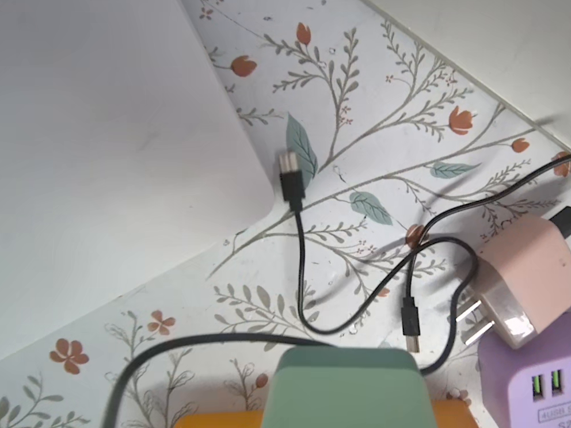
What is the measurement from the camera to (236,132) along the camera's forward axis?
15.7 cm

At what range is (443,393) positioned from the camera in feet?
0.603

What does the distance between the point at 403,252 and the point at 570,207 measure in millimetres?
79

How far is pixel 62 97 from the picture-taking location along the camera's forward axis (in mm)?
159

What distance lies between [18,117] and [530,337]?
22.2cm

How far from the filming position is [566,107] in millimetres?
146

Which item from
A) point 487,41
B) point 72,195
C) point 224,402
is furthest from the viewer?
point 224,402

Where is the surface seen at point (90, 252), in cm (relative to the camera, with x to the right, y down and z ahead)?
(-7.4, 1.5, 16.9)

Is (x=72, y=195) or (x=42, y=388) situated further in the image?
(x=42, y=388)

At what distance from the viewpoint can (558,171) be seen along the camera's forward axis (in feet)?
0.515

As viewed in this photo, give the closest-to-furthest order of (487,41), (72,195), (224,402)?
(487,41)
(72,195)
(224,402)

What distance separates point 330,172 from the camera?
0.169 m

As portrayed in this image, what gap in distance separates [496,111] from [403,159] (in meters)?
0.045

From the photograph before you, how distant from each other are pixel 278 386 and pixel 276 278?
8.8cm

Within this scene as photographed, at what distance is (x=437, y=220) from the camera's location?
16.6 cm

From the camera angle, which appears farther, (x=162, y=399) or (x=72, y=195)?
(x=162, y=399)

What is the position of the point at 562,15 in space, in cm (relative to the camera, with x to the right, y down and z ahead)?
(10.8, -7.3, 13.9)

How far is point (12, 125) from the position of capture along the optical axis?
0.532 ft

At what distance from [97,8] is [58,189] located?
0.063m

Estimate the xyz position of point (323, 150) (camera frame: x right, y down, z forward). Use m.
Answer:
(0.018, -0.025, 0.167)

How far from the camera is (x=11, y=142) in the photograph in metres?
0.163

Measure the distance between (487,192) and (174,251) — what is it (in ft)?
0.450

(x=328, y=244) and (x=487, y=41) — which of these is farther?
(x=328, y=244)
